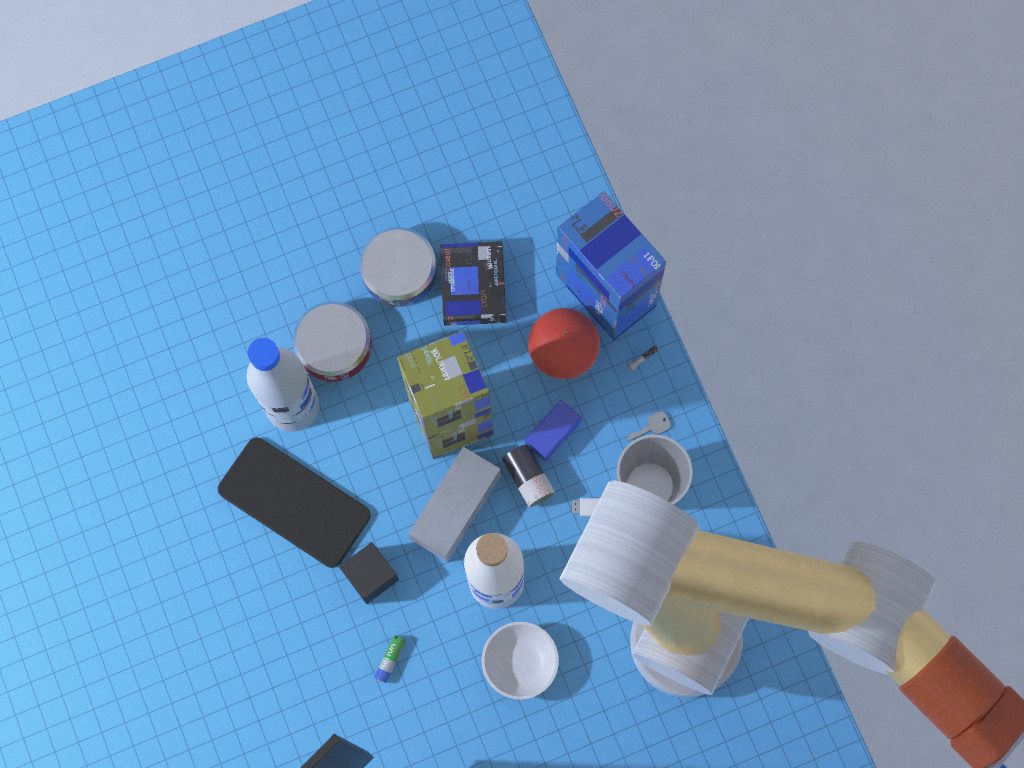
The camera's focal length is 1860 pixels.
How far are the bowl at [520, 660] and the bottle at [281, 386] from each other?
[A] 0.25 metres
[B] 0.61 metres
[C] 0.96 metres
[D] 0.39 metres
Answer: D
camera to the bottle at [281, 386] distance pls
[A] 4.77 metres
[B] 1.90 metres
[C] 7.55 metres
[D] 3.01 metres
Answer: B
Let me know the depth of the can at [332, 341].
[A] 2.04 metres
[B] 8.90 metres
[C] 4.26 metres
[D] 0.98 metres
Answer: A
